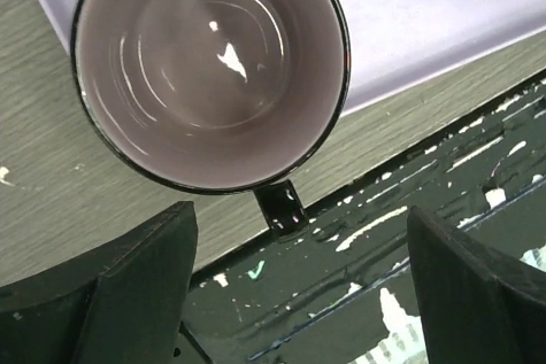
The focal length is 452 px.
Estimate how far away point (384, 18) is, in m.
0.240
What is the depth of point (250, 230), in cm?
26.0
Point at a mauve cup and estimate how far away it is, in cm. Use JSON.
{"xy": [209, 51], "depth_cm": 21.6}
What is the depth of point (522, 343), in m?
0.070
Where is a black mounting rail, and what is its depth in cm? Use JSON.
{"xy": [456, 206], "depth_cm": 28.3}
